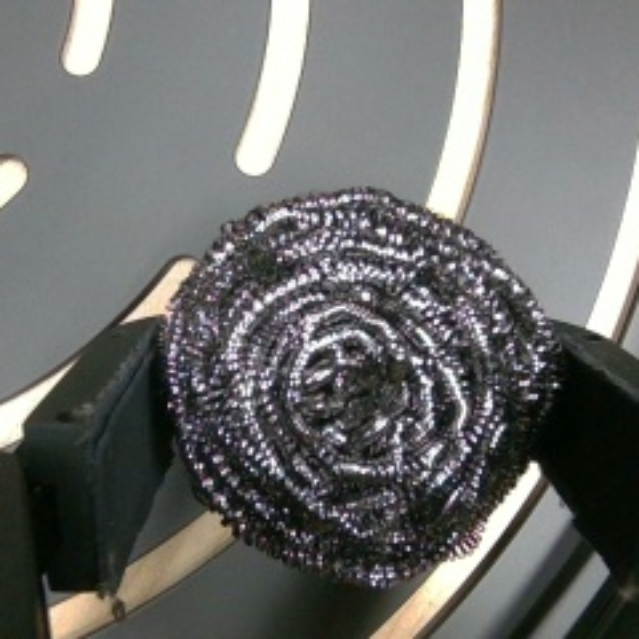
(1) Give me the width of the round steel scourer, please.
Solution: 5.4 cm.
